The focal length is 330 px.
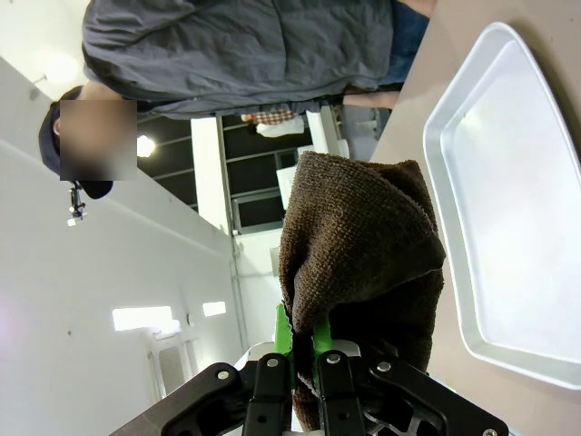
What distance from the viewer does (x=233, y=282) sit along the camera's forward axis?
5.82 meters

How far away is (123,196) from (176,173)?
3.24 m

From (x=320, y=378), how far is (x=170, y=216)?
157.09 inches

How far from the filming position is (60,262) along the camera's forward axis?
6.040ft

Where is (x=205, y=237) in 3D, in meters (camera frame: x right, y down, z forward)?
(-1.300, 0.216, 4.940)

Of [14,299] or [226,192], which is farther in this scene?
[226,192]

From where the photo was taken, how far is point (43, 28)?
1610mm

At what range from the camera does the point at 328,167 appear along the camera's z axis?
0.12 metres

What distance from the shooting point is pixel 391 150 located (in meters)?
0.75

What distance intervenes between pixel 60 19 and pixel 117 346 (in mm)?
2568

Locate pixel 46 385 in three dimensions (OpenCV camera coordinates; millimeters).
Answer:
(-1434, 951, 1396)

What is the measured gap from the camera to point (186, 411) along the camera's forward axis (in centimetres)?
7.8

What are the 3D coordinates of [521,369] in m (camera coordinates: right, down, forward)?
(0.262, 0.166, 0.287)

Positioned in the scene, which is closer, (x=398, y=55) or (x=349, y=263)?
(x=349, y=263)

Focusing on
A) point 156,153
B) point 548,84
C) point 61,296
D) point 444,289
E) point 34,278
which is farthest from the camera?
point 156,153

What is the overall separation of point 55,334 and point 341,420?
2245 millimetres

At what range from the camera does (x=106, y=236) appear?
2.46 meters

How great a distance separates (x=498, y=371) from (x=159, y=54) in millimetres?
739

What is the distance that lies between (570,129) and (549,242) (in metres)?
0.12

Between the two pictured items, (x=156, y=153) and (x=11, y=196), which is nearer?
(x=11, y=196)

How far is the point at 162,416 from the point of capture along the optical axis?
74 mm

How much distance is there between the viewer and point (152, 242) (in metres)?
3.27

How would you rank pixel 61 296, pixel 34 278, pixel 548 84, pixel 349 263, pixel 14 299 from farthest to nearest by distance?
pixel 61 296 > pixel 34 278 > pixel 14 299 > pixel 548 84 > pixel 349 263
